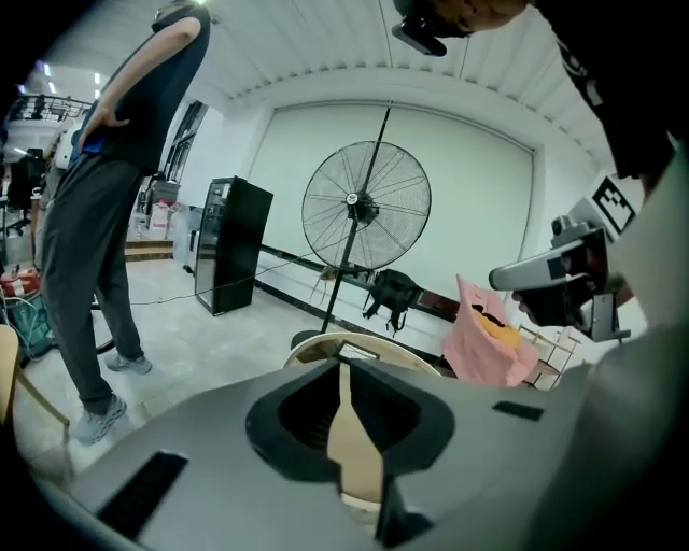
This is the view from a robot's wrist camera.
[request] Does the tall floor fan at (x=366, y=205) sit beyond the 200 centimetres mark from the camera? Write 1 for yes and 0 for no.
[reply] 0
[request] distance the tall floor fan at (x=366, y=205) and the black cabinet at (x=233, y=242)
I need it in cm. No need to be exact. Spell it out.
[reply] One hundred two centimetres.
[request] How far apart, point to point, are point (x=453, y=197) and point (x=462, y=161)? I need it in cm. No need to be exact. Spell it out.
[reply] Forty-four centimetres.
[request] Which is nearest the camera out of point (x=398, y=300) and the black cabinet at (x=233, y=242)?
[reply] The black cabinet at (x=233, y=242).
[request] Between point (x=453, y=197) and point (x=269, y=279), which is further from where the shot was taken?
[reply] Point (x=269, y=279).
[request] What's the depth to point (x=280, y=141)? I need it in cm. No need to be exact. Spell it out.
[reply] One hundred eighty-seven centimetres.
